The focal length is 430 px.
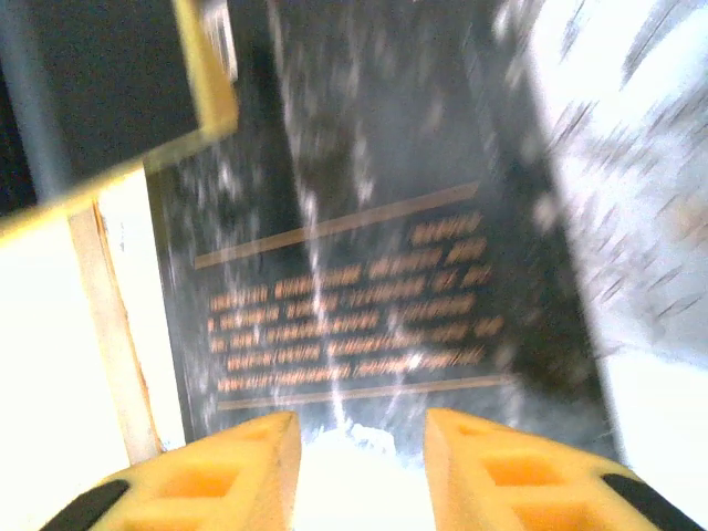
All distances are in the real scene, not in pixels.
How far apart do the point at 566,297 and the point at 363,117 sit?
0.263 feet

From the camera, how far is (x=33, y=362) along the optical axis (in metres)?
0.220

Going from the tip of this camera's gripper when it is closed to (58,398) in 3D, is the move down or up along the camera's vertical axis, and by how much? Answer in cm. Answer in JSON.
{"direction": "down", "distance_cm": 3.1}

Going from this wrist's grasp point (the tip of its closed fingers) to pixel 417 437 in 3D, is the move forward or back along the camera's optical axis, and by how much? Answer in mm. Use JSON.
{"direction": "forward", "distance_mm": 39}

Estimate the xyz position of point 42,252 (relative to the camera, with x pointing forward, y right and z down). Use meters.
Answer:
(0.217, -0.160, -0.006)

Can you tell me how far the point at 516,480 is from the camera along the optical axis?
2.85 inches

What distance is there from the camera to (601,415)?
11.5 cm

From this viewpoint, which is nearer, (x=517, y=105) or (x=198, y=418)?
(x=517, y=105)

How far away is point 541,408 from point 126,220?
0.589ft

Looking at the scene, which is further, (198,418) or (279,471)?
(198,418)

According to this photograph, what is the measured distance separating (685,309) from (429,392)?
0.071 m

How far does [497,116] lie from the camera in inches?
4.80

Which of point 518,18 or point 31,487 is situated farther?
point 31,487

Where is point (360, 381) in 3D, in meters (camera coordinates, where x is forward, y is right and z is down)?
(0.138, 0.001, 0.037)

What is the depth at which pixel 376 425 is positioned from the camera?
0.134 meters

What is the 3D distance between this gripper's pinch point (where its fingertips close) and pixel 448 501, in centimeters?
2.5

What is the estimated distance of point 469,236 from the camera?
12.5 centimetres

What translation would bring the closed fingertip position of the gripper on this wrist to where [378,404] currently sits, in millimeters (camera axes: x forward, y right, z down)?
(43, 6, 8)

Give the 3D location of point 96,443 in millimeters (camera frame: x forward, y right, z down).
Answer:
(202, -123, 84)

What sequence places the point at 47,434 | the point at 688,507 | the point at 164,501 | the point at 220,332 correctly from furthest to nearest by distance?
the point at 47,434, the point at 220,332, the point at 688,507, the point at 164,501

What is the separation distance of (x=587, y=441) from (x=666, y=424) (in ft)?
0.065

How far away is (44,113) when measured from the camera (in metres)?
0.078

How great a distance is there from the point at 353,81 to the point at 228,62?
5.2 cm

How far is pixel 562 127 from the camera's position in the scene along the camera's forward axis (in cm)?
11.8

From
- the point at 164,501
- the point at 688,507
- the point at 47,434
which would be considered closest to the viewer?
the point at 164,501

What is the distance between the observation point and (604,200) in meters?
0.116

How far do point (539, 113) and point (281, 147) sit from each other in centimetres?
8.1
